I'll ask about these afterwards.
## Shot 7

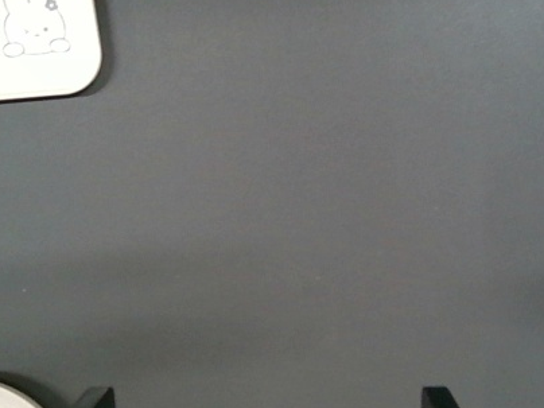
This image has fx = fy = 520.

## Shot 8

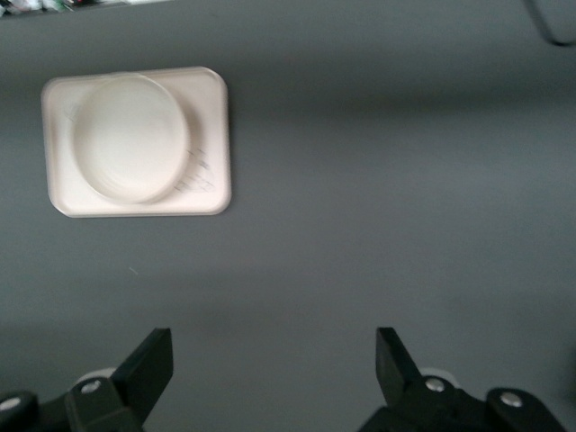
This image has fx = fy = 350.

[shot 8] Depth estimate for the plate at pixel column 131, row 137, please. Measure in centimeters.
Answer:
roughly 56.1 centimeters
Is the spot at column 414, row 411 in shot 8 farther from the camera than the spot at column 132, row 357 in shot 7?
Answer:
no
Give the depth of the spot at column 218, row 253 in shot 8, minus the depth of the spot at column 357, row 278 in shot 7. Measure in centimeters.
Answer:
7.9 centimeters
